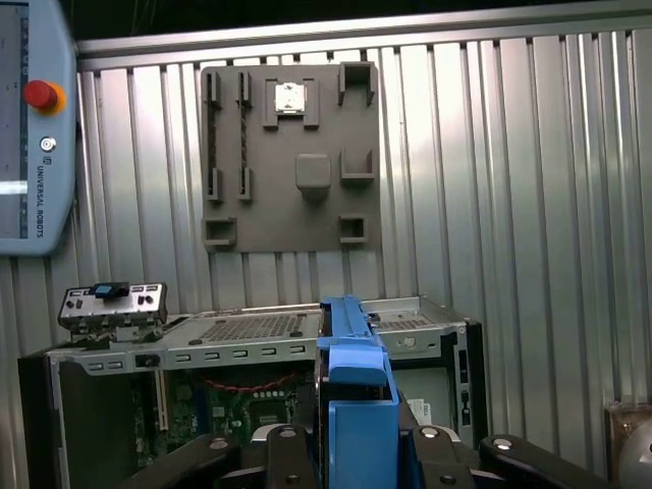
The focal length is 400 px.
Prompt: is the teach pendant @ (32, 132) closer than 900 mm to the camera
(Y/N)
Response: Y

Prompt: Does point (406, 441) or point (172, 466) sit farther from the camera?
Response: point (406, 441)

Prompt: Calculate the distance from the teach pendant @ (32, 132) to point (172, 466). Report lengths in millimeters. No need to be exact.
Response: 486 mm

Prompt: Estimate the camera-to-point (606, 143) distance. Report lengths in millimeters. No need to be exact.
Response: 483 mm

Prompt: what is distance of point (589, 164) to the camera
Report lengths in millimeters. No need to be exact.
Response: 484 mm

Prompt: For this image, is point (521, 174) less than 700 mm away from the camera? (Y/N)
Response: Y

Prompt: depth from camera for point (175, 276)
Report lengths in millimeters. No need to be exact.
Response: 482 mm

